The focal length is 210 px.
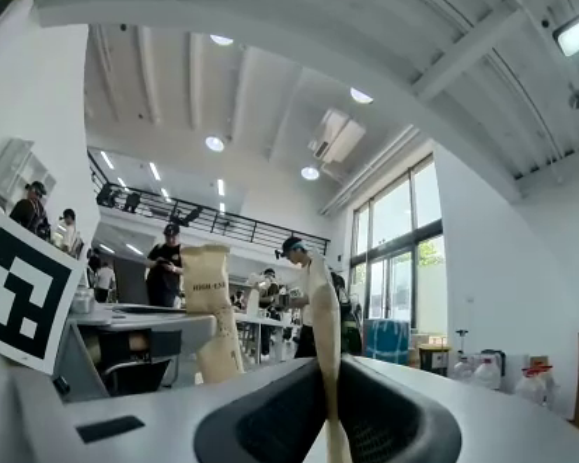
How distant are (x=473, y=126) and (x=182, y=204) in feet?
24.207

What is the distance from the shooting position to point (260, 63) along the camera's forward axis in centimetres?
449.9

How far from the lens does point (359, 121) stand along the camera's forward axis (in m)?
4.970

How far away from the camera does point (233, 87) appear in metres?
5.322

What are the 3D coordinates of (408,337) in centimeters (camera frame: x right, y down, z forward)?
(153.7, 140.3, 227.8)

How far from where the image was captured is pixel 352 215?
20.720 feet

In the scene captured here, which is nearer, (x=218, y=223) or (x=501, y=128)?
(x=501, y=128)

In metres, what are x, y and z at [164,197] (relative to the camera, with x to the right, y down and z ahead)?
(-4.078, -1.155, 6.721)

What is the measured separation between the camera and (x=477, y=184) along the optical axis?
2.353 metres

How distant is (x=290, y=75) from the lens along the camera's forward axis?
4601 mm

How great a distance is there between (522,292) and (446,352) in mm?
1287

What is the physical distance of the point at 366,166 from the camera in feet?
16.406

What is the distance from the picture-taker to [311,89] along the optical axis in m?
4.677

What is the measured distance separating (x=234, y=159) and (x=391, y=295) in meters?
6.361

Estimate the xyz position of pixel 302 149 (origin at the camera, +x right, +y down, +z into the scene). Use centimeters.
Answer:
(33.4, -257.0, 651.4)

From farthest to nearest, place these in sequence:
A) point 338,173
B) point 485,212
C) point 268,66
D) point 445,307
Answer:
1. point 338,173
2. point 268,66
3. point 445,307
4. point 485,212

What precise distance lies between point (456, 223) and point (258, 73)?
5463 mm

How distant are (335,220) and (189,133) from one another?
19.007 ft

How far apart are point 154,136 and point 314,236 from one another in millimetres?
6453

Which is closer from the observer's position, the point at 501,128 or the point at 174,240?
the point at 501,128

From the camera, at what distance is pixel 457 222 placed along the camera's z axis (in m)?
2.582

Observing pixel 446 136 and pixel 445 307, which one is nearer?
pixel 446 136

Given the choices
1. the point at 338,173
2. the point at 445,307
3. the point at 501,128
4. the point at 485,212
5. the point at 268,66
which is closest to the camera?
the point at 501,128
